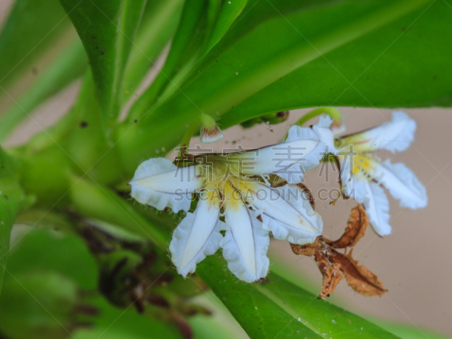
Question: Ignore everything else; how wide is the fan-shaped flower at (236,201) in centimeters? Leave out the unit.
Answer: 1.8

